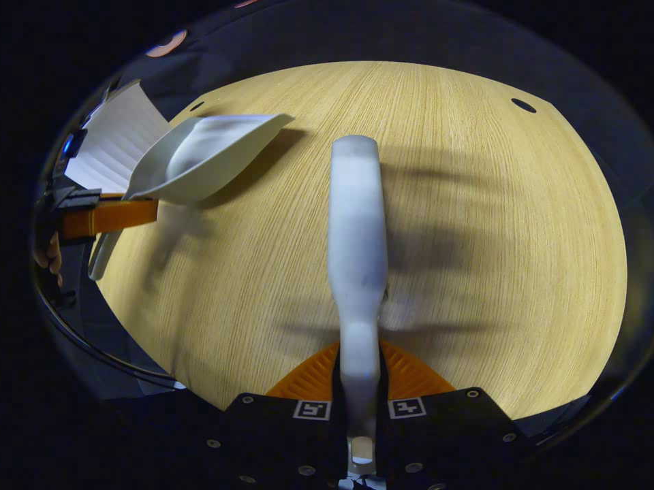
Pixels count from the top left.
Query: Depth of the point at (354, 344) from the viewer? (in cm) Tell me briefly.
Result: 10 cm.
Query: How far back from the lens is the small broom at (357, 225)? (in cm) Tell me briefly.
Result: About 12 cm.
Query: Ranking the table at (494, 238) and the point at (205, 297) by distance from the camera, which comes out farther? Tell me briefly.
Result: The point at (205, 297), I'd say.
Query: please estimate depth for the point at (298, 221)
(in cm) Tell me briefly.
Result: Looks like 18 cm.
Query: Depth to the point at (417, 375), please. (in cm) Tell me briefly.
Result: About 9 cm.
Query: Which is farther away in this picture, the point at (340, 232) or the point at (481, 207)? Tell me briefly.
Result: The point at (481, 207), by depth.
